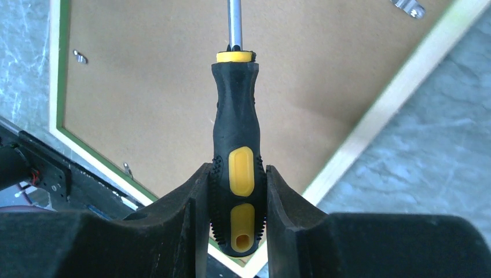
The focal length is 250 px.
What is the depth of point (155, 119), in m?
0.271
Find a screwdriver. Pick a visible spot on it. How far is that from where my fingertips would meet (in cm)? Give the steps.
Where the fingertips would meet: pixel (240, 169), depth ≈ 14.9 cm
Screwdriver: pixel (235, 116), depth ≈ 11.2 cm
Forward = object depth - fingertip depth = 11.2 - 14.9 = -3.7 cm
Right of the fingertips ≈ -0.1 cm
Down from the fingertips ≈ -2.8 cm
Total distance = sqrt(forward^2 + right^2 + down^2) = sqrt((-3.7)^2 + (-0.1)^2 + (-2.8)^2) = 4.6 cm
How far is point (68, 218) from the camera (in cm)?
3.3
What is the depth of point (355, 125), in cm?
19.6
